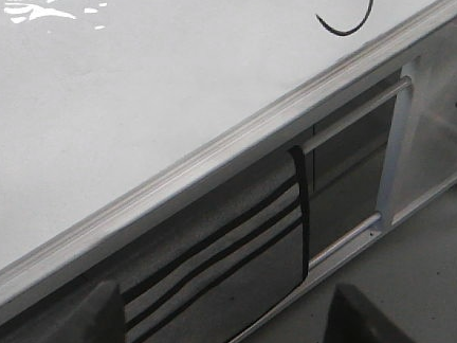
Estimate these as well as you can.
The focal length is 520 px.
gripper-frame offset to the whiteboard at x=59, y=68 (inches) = 3.6 to the left, then 0.9 up, then 8.0 forward
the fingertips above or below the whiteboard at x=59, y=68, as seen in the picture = below
